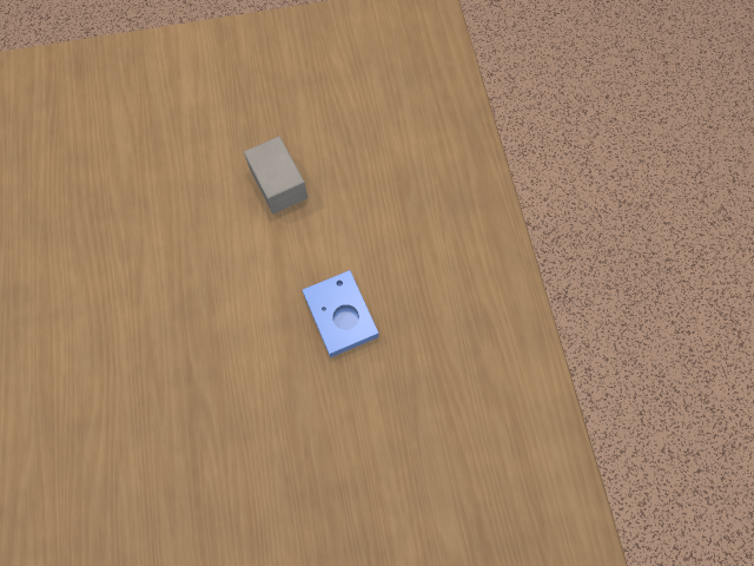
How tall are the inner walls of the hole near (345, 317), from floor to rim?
1.3cm

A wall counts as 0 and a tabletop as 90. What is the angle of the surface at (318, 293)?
90 deg

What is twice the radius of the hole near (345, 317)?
3.0cm

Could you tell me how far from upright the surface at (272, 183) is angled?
90 deg

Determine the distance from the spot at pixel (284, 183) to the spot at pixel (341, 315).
16.9cm

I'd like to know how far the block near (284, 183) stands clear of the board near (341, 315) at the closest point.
11.1cm

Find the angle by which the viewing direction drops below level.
70 deg

